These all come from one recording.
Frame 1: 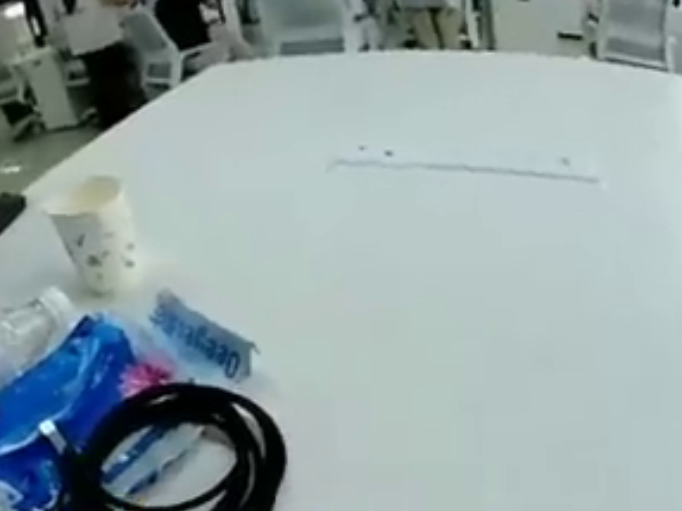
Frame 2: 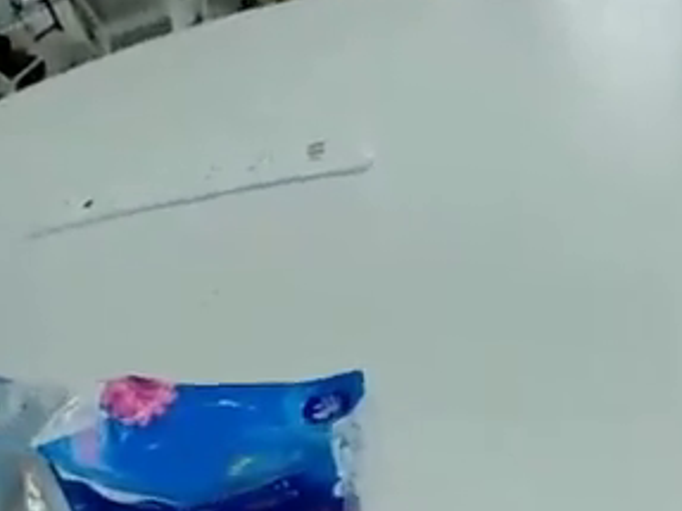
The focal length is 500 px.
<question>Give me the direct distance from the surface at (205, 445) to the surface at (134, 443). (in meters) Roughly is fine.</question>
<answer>0.03</answer>
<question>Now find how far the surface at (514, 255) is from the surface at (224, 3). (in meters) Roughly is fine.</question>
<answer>2.85</answer>
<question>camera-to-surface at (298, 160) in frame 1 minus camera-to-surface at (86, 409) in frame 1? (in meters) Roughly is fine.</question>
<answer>0.32</answer>
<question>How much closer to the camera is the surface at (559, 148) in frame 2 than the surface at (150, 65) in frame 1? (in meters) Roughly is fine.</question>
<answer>2.37</answer>
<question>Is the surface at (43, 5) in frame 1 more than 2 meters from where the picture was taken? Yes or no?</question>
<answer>Yes.</answer>
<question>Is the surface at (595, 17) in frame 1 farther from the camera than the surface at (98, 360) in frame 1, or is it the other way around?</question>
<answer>surface at (595, 17) in frame 1</answer>
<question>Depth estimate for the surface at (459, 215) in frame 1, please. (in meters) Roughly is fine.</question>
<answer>0.43</answer>
